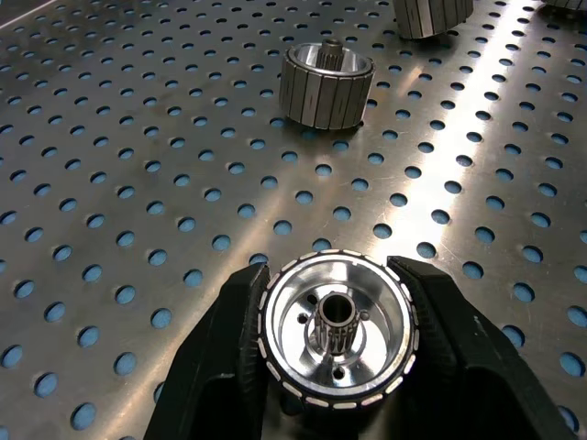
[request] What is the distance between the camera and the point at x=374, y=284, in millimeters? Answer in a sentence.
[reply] From the lens, the point at x=374, y=284 is about 88mm away.
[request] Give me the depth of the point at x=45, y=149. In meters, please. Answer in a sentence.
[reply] The estimated depth of the point at x=45, y=149 from the camera is 0.159m.
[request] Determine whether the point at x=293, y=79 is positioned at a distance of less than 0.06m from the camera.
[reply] no
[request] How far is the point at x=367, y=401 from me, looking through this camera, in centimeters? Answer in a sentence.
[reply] The distance from the camera to the point at x=367, y=401 is 7.5cm.
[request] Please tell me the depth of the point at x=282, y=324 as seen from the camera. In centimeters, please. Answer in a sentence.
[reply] The point at x=282, y=324 appears at a camera distance of 8.6cm.
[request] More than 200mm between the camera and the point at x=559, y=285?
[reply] no
